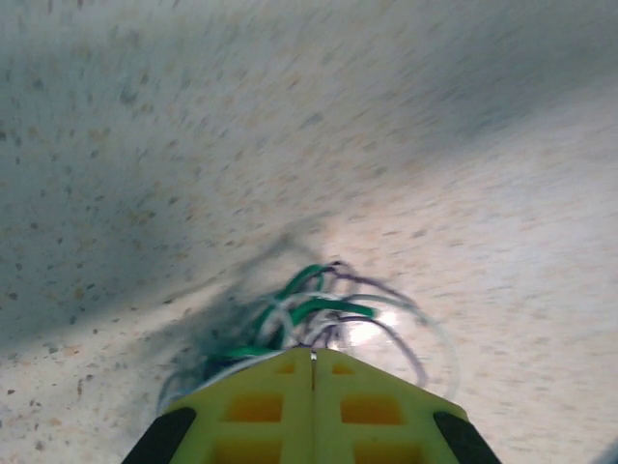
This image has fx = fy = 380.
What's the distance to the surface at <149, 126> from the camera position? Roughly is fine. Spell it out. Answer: Five inches.
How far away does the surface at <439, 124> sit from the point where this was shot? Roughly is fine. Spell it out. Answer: Seven inches.
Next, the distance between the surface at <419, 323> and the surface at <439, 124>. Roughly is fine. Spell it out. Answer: Four inches.
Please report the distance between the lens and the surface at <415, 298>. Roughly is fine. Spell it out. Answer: Seven inches.
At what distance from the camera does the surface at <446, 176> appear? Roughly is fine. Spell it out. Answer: Seven inches.
